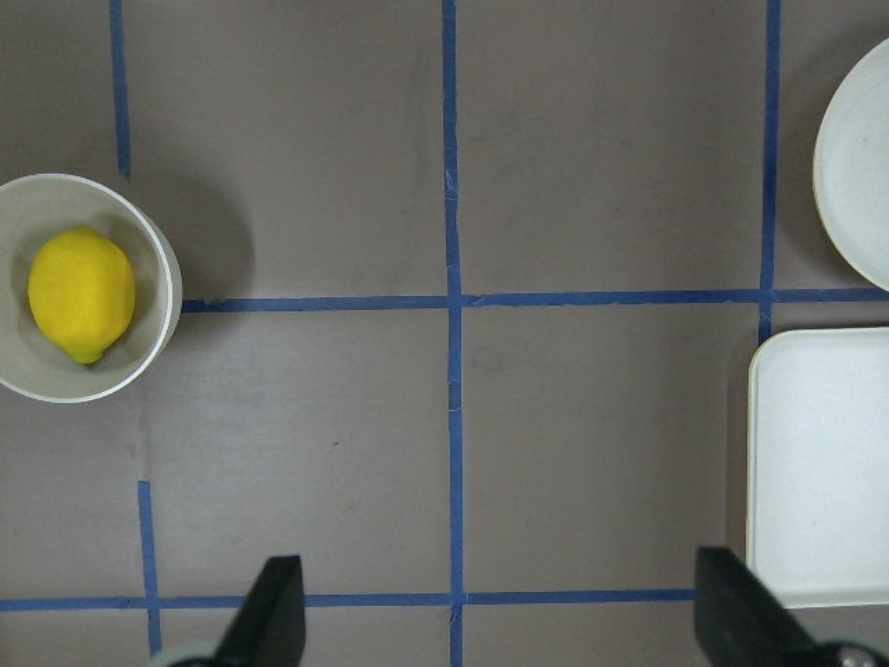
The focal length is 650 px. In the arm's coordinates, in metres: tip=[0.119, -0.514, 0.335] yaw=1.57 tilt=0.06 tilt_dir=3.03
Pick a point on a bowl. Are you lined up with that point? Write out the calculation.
Bowl: at (42, 204)
Going straight down, the gripper lands at: (464, 390)
Gap right in the image ≈ -0.289 m
Gap up in the image ≈ 0.142 m
Image right, in the arm's axes = (cos(yaw), sin(yaw)) = (cos(1.57), sin(1.57)) = (0.001, 1.000)
Image up, in the arm's axes = (-sin(yaw), cos(yaw)) = (-1.000, 0.001)
Move = gap right * image right + gap up * image up = -0.289 * (0.001, 1.000) + 0.142 * (-1.000, 0.001) = (-0.142, -0.289) m
Goal = tip + move = (0.119, -0.514) + (-0.142, -0.289) = (-0.023, -0.803) m
Distance to move = sqrt((-0.142)^2 + (-0.289)^2) = 0.322 m
Lined up (within 0.02 m)? 0.322 >= 0.02, so no
